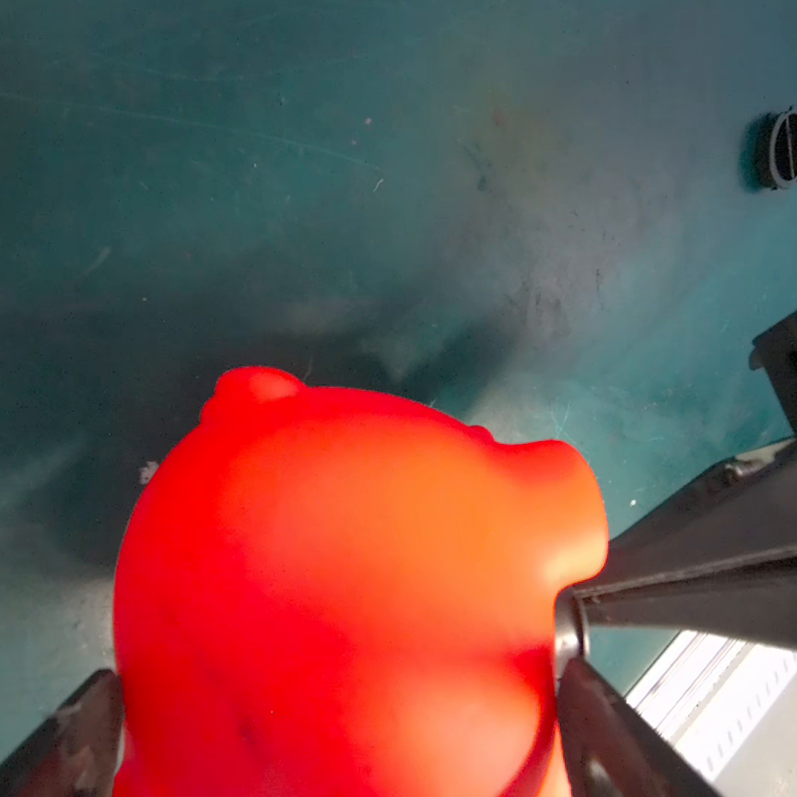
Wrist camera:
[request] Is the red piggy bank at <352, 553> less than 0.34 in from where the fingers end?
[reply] no
